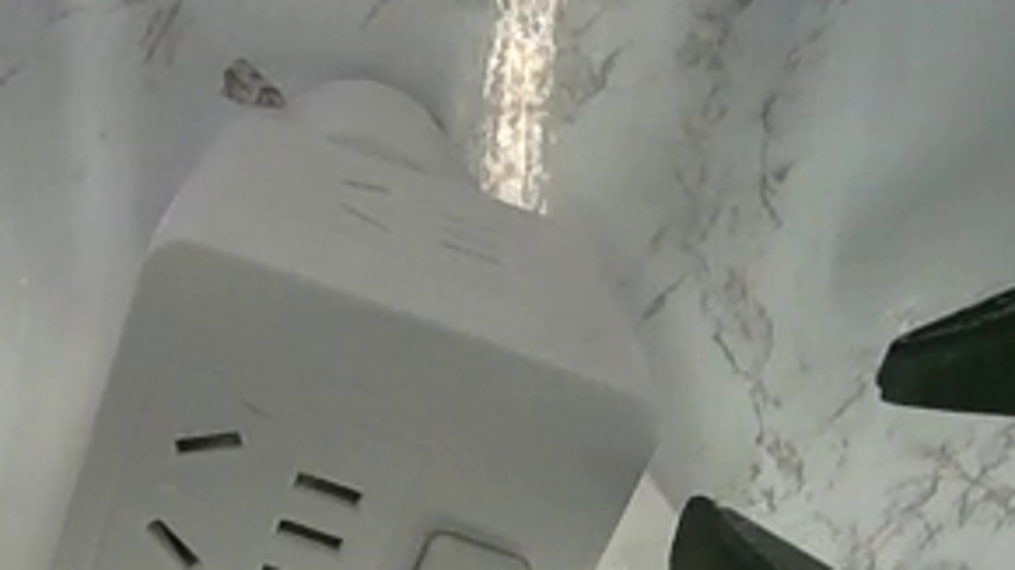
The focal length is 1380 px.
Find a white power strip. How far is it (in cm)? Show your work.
Pixel: (369, 456)
Edges: (120, 348), (622, 511)
Size in the image = √((622 − 120)² + (511 − 348)²) = 528 px
Real size ≈ 5.8 cm
Distance from the camera = focal length × real size ÷ size in the image = 1380 × 5.8 ÷ 528 = 15.2 cm
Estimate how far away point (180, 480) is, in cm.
15.2
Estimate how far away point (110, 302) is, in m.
0.236
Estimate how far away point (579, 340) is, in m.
0.155
